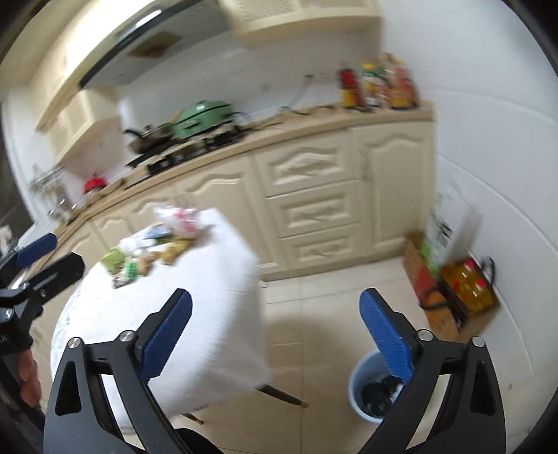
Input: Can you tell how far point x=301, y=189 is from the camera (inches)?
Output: 32.3 inches or so.
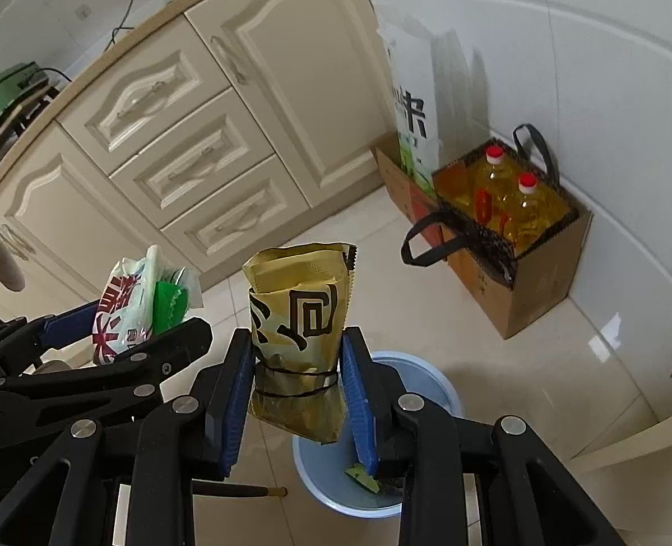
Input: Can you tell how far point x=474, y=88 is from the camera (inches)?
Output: 19.5 inches or so.
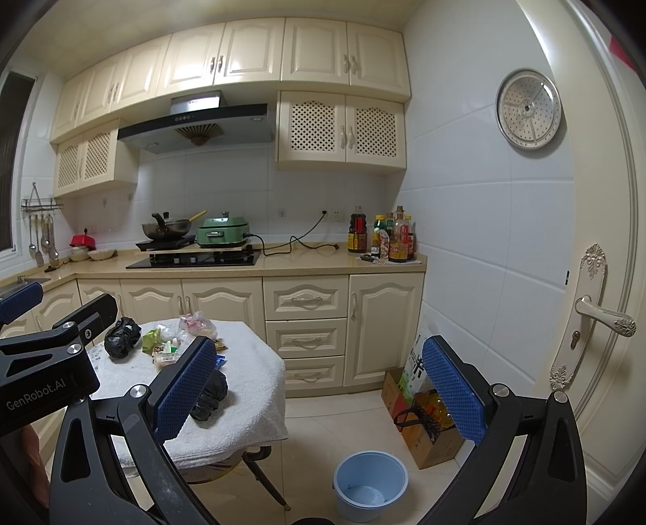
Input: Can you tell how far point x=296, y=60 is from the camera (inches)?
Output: 36.5 inches or so.
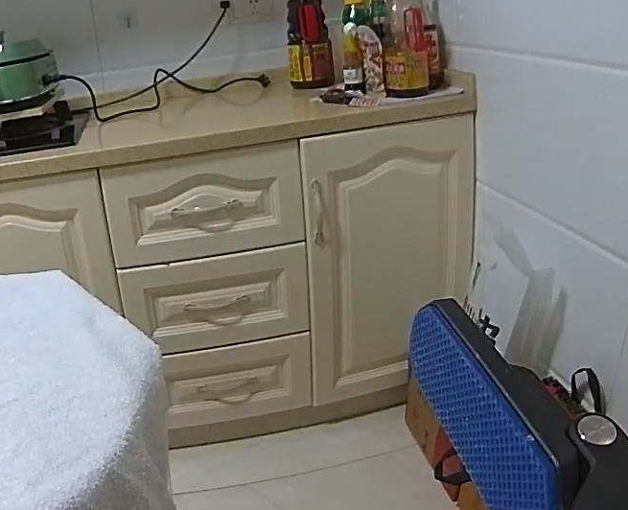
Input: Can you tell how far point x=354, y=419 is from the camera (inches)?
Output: 54.6 inches or so.
